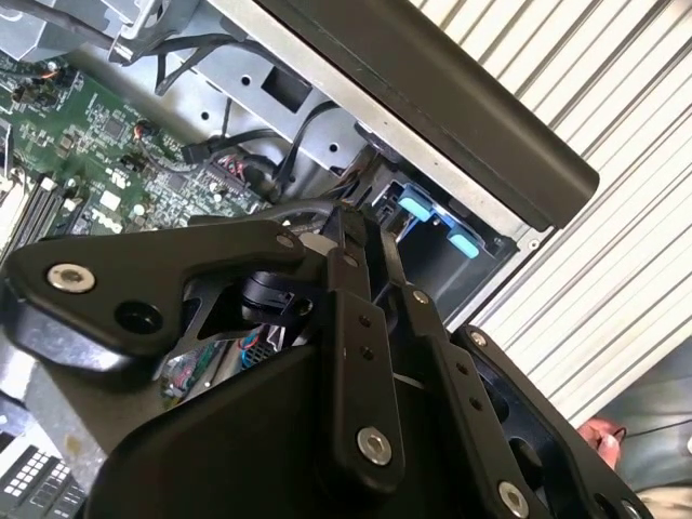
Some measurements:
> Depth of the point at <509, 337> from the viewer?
Approx. 0.413 metres
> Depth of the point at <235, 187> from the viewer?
Approx. 0.333 metres
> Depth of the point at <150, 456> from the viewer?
Approx. 0.055 metres
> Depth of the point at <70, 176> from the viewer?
Approx. 0.333 metres
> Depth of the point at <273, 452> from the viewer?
Approx. 0.064 metres
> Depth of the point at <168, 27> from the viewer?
Approx. 0.204 metres
